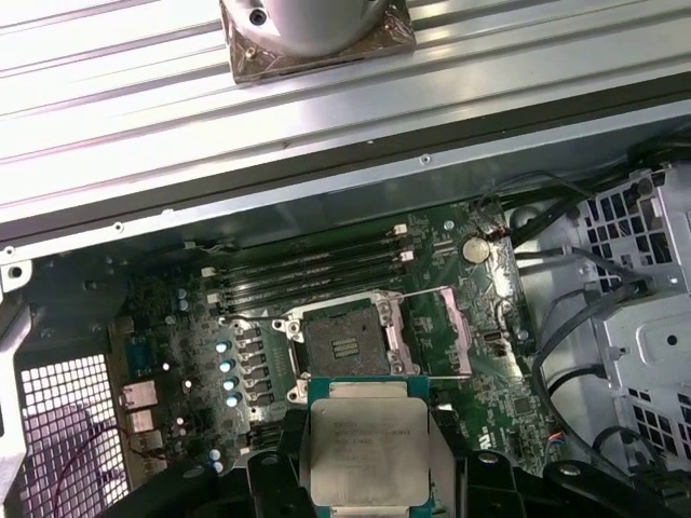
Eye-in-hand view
Estimate the camera's range to the cpu cover seen at <461, 337>.
A. 3 inches B. 2 inches C. 13 inches D. 6 inches
C.
What's the length of the vector from the cpu cover seen at <461, 337> to point <572, 71>?
A. 6 inches B. 10 inches
B.
Where along the depth axis is point <514, 53>, counting from the camera?
A. 14 inches B. 5 inches C. 24 inches D. 9 inches
A.
please estimate depth for point <325, 354>
A. 7 inches B. 13 inches C. 4 inches
B.
how far away is point <572, 71> from the camera in this shot
A. 14 inches B. 5 inches C. 9 inches D. 3 inches
A.
